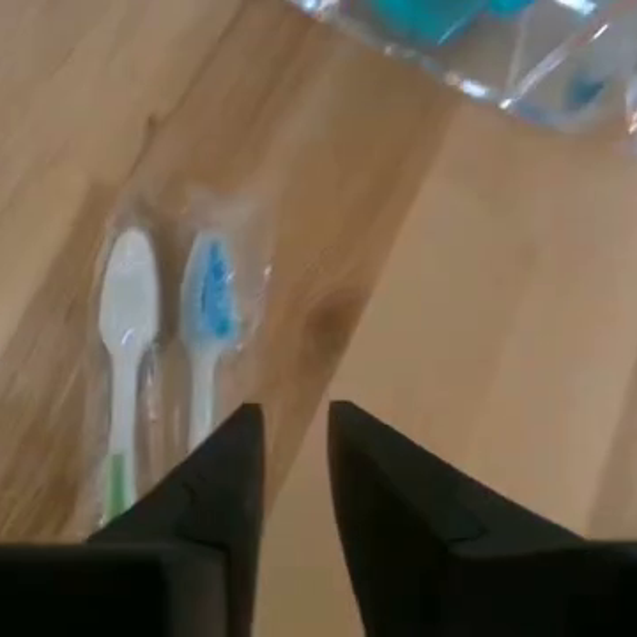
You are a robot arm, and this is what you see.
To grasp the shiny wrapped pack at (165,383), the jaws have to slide left.
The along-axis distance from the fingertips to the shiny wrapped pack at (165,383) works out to 1.5 in.
